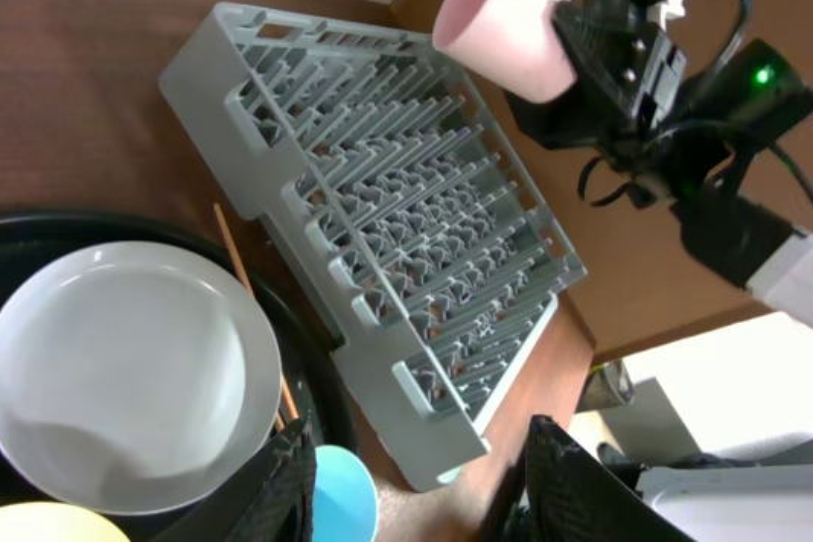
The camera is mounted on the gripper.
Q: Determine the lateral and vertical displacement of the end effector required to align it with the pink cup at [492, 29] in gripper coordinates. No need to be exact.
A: Right by 1 inch and up by 3 inches.
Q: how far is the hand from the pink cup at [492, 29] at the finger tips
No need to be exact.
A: 10 inches.
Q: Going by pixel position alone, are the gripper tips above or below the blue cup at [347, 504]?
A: In the image, the gripper tips are above the blue cup at [347, 504].
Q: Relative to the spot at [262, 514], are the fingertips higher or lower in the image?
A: In the image, the fingertips appear higher than the spot at [262, 514].
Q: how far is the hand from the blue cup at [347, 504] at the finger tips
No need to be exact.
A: 12 inches.
